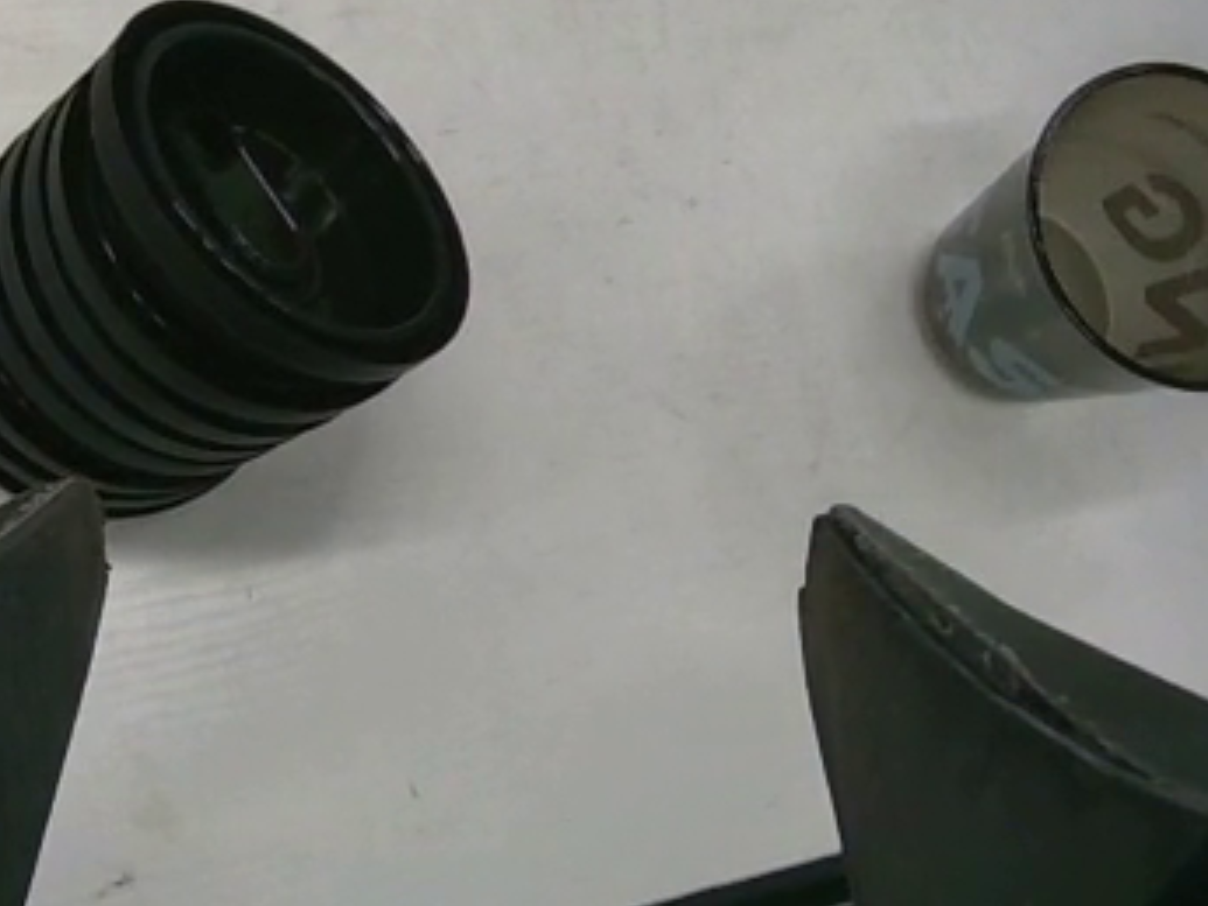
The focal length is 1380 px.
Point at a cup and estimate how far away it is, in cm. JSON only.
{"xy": [1143, 257], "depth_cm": 39.8}
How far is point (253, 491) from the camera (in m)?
0.37
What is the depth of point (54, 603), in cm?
13.4
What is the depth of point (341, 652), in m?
0.36
